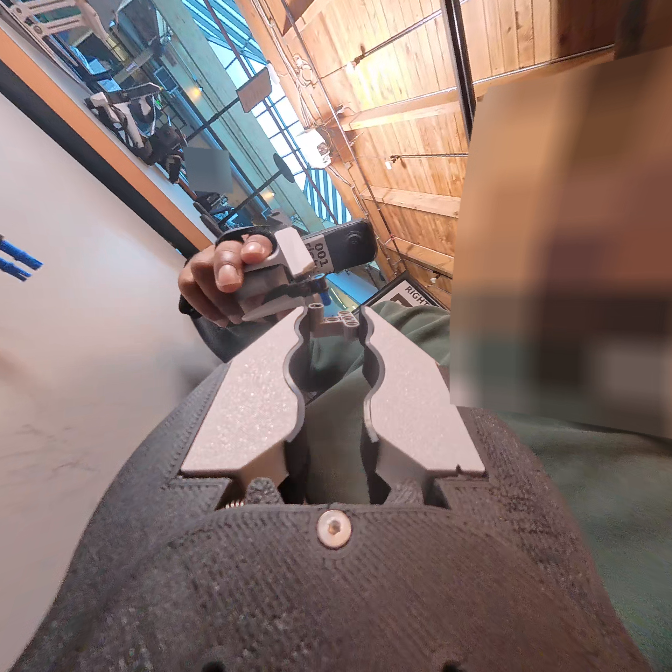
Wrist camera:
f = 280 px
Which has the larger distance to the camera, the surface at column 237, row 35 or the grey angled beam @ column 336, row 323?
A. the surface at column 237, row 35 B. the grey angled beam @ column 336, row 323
A
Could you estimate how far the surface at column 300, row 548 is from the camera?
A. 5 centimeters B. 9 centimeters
A
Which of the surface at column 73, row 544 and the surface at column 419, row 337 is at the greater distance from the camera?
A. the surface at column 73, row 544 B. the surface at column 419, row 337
B
